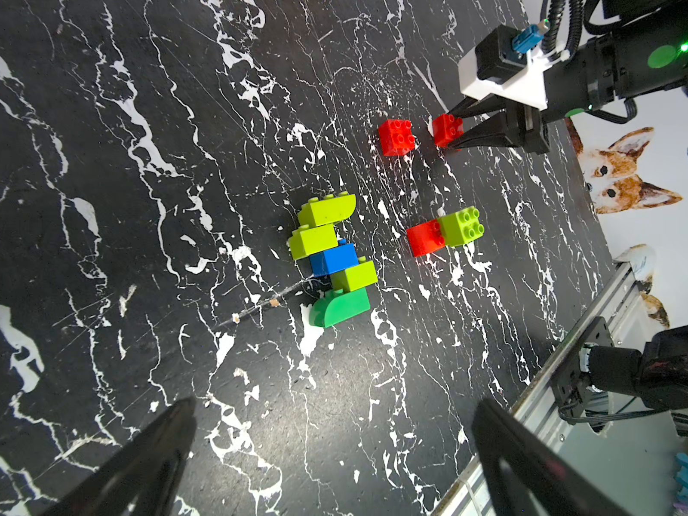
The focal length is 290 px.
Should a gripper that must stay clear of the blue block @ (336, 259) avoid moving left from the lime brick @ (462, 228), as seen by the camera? yes
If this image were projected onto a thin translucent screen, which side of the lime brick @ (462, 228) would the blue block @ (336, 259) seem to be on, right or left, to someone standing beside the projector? left
